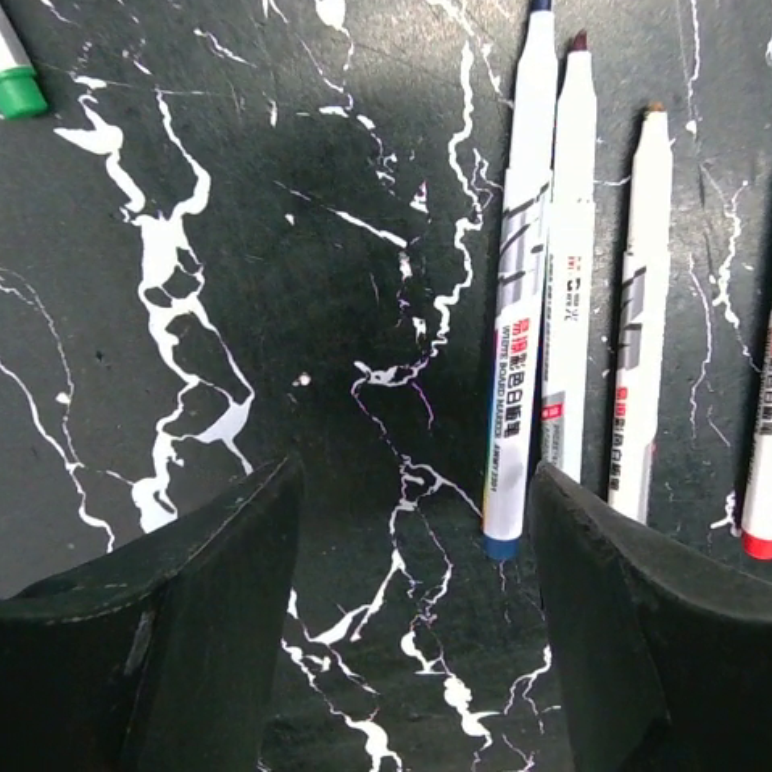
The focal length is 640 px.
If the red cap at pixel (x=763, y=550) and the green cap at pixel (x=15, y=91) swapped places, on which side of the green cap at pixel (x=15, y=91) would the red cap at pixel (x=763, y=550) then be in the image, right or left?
left
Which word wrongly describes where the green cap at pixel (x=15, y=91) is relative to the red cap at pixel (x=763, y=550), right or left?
right
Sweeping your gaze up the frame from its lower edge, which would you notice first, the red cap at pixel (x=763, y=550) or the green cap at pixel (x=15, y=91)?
the red cap
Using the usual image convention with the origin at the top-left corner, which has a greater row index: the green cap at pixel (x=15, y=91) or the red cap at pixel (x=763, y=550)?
the red cap
